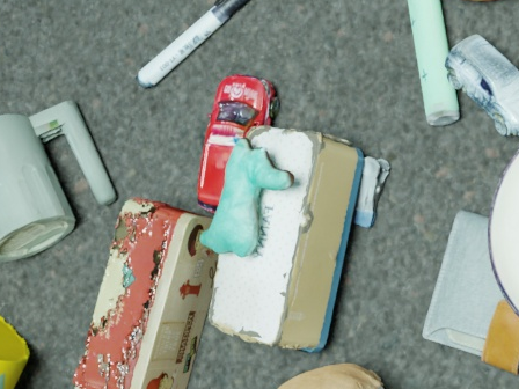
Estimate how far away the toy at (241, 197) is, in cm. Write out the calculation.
Endpoints: (262, 148), (221, 254)
True size ≈ 8.6 cm
Size in pixels = √((262 − 221)² + (254 − 148)²) = 114 px
Focal length ≈ 1060 px
Depth = focal length × true size ÷ size in pixels = 1060 × 8.6 ÷ 114 = 80.0 cm
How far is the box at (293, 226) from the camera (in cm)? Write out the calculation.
Endpoints: (310, 131), (266, 345)
True size ≈ 17.1 cm
Size in pixels = √((310 − 266)² + (345 − 131)²) = 218 px
Depth = focal length × true size ÷ size in pixels = 1060 × 17.1 ÷ 218 = 83.1 cm
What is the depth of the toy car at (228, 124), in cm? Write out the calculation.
Endpoints: (251, 75), (213, 210)
True size ≈ 11.5 cm
Size in pixels = √((251 − 213)² + (210 − 75)²) = 140 px
Depth = focal length × true size ÷ size in pixels = 1060 × 11.5 ÷ 140 = 87.1 cm
